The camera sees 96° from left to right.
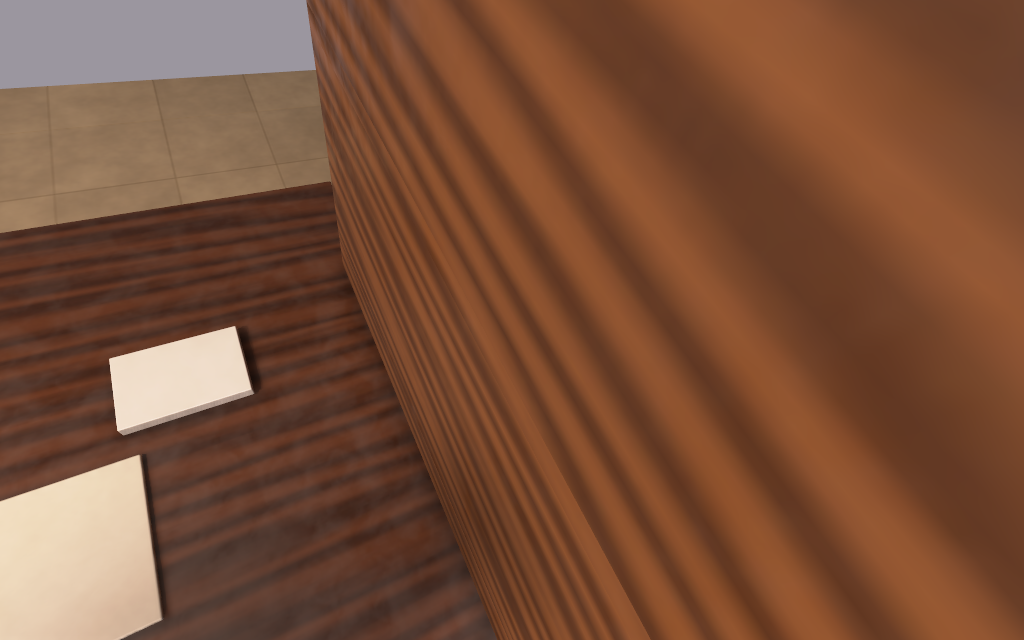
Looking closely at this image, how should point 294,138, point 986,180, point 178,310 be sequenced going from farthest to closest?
point 294,138
point 178,310
point 986,180

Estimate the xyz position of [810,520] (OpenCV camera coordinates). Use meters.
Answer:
(0.093, 0.062, 0.145)

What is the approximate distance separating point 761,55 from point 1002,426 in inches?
3.93

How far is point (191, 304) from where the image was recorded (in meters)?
0.833

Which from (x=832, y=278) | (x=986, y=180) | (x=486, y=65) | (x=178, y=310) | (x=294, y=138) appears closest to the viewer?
(x=986, y=180)

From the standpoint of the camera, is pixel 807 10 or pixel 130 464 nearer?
pixel 807 10

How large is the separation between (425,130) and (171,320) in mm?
724

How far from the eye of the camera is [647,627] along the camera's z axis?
25.7 centimetres

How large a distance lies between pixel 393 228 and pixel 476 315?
201mm

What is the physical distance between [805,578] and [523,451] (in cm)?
21.4

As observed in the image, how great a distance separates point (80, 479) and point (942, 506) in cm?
90.3

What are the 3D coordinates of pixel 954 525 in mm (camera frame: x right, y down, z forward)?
(105, 49, 110)

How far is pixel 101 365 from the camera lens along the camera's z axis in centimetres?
74.4

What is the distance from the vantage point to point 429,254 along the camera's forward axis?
1.354 ft

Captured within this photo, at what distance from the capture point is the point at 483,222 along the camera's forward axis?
11.56 inches

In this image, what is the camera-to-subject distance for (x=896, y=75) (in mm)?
96

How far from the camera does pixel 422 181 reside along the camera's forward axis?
0.373m

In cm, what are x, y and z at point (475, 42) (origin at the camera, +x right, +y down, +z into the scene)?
(-1.9, -14.3, 23.9)

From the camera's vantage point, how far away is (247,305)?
854mm

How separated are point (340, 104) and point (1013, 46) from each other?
0.590 meters

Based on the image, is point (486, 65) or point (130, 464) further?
point (130, 464)

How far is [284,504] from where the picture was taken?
0.690m

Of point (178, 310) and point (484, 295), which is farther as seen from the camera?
point (178, 310)
